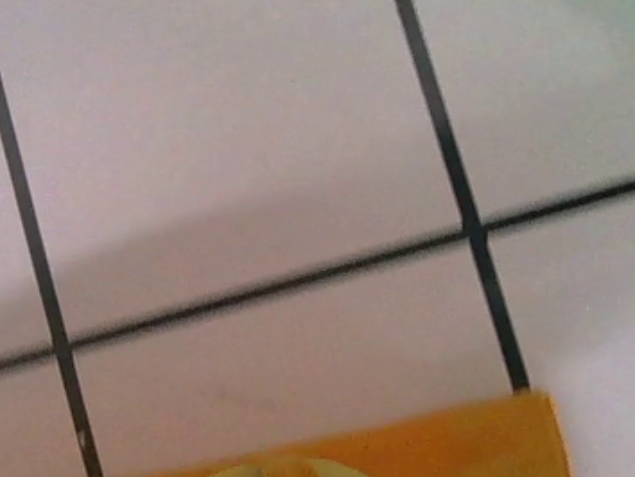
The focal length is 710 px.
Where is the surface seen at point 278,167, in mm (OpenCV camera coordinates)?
(-9, -16, 162)

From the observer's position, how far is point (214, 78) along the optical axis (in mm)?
164

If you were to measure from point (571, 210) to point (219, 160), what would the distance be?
0.079m

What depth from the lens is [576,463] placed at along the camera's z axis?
6.08 inches

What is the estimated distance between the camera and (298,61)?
6.42 inches

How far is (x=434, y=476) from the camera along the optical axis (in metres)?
0.155

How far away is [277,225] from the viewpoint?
0.162 meters

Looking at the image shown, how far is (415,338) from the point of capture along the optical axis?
15.8 centimetres

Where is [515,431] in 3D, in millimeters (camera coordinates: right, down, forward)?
(42, 41, 155)

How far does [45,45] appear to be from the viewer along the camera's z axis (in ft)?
0.552

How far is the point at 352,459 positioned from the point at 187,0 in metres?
0.112

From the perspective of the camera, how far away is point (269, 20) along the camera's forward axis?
0.538 feet

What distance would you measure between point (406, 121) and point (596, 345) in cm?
6.3

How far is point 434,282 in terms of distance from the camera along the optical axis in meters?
0.158

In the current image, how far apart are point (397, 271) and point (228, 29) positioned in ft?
0.224

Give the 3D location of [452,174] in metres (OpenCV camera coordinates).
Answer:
(0.030, -0.014, 0.159)

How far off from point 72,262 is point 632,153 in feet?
0.421

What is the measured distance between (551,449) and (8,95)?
14.9cm
